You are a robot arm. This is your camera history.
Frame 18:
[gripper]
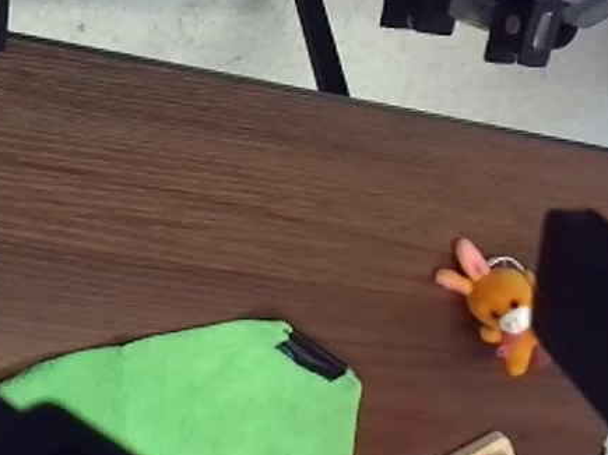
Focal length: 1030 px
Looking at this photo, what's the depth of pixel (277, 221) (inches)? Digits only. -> 24.2
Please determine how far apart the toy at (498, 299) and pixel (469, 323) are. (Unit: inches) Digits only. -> 1.7
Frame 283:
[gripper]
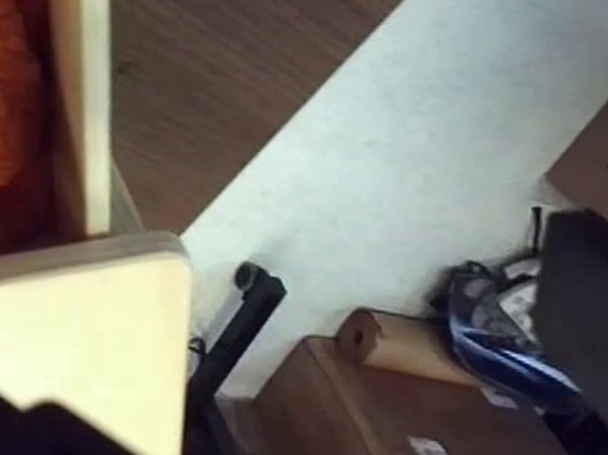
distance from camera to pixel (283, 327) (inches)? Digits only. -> 59.9
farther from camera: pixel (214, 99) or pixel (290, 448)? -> pixel (290, 448)
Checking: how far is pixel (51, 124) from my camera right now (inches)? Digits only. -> 9.8
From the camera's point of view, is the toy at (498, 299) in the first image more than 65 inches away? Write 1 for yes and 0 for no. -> 0
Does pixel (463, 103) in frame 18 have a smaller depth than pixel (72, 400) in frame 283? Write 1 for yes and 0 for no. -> 0
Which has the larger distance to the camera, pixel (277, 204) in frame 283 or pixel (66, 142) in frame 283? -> pixel (277, 204) in frame 283
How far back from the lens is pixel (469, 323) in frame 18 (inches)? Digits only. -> 27.7
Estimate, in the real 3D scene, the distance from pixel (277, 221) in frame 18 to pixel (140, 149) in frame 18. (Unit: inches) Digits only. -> 3.9
